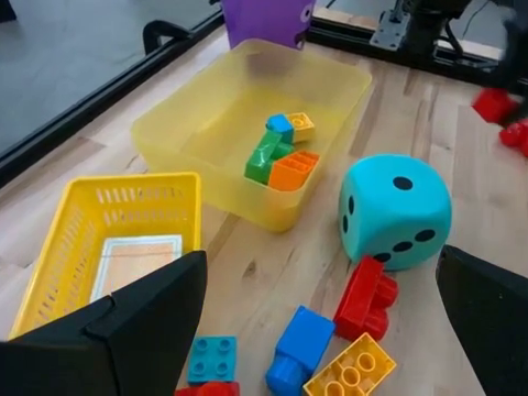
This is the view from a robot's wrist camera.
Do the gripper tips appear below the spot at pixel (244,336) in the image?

no

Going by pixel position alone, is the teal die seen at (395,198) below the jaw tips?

no

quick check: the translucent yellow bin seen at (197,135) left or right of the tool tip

left

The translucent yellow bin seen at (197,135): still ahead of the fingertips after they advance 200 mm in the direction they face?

yes

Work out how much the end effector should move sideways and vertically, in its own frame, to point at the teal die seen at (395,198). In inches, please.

right 2.9 in; down 1.6 in

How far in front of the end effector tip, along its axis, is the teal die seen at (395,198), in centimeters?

17.7 cm

